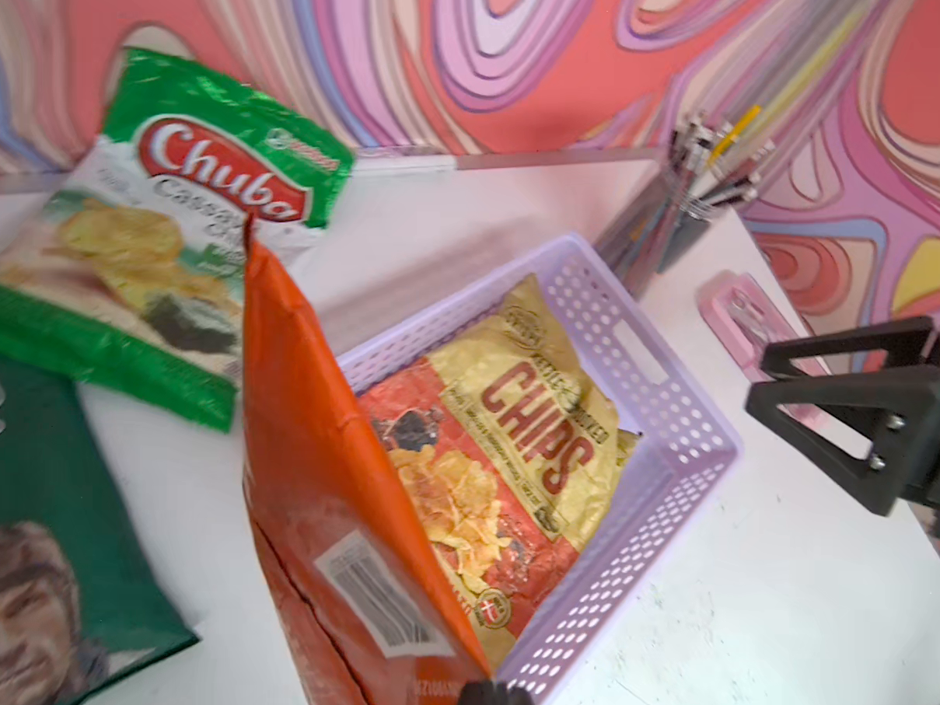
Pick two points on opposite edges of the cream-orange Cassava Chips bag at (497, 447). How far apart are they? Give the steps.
True size ~ 20.4 cm
Edges: (435, 350), (572, 564)
Size in the image = sqrt((572 - 435)**2 + (564 - 350)**2) = 254 px
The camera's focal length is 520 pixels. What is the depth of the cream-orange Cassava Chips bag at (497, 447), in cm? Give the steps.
Distance from the camera = focal length * true size / size in the image = 520 * 20.4 / 254 = 41.8 cm
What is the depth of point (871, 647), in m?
0.55
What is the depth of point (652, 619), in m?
0.47
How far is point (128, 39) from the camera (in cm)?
37.9
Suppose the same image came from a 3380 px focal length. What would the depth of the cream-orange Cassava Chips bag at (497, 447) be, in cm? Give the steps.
Distance from the camera = focal length * true size / size in the image = 3380 * 20.4 / 254 = 271.5 cm
